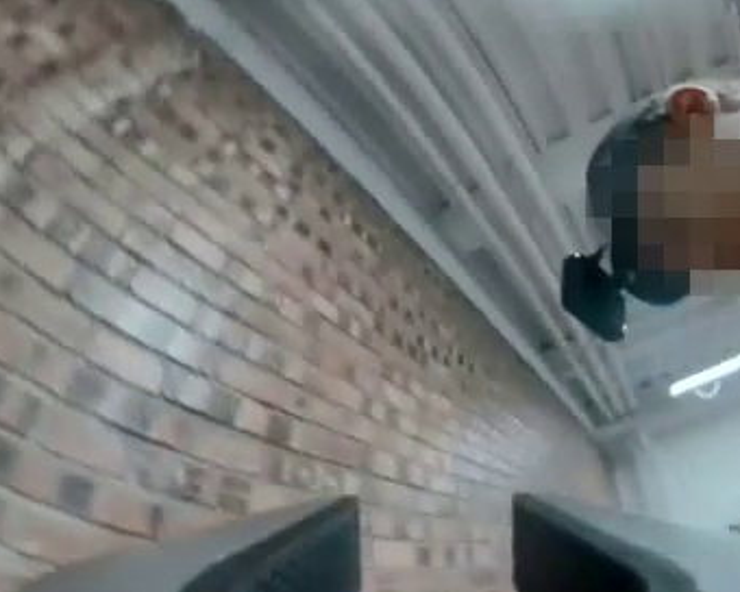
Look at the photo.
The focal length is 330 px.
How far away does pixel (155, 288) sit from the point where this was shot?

Approximately 483 millimeters.

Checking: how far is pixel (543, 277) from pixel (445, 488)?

Approximately 1200 millimeters.

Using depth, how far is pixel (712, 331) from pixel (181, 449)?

Approximately 3823 millimeters.

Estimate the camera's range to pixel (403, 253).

Approximately 1173 millimeters.

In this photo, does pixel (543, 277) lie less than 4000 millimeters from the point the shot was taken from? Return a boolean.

True

